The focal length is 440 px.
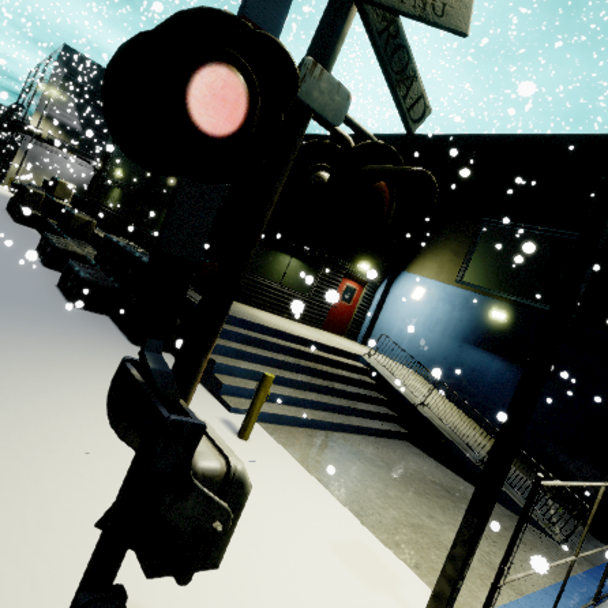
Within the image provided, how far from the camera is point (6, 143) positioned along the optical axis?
49304 millimetres

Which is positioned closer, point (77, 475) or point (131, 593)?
point (131, 593)

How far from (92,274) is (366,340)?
11.5 m

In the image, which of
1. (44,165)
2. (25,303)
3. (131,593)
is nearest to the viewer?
(131,593)

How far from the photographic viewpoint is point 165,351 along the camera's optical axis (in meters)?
10.4

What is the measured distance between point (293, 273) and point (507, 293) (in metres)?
7.38

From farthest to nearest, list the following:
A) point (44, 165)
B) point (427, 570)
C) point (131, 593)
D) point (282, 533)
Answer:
1. point (44, 165)
2. point (427, 570)
3. point (282, 533)
4. point (131, 593)

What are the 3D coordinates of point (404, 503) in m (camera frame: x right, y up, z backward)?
(1.76, -3.54, -8.55)

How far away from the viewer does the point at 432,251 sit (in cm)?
1797

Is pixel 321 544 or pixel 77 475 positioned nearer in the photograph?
pixel 77 475

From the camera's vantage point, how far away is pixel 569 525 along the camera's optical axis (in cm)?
1176

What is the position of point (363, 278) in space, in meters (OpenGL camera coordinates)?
(2.36, 1.12, -18.06)

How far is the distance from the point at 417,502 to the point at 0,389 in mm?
7410

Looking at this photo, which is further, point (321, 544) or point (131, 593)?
point (321, 544)

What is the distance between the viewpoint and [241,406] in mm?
8786

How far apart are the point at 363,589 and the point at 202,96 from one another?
17.8 ft

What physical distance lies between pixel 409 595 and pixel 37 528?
4.18 m

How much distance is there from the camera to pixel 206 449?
267 centimetres

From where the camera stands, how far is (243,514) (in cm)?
550

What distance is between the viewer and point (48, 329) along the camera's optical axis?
8.34 meters

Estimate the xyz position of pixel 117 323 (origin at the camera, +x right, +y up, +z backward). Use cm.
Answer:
(-468, -47, -1067)

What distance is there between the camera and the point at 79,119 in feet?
133

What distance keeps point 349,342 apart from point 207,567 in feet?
48.3
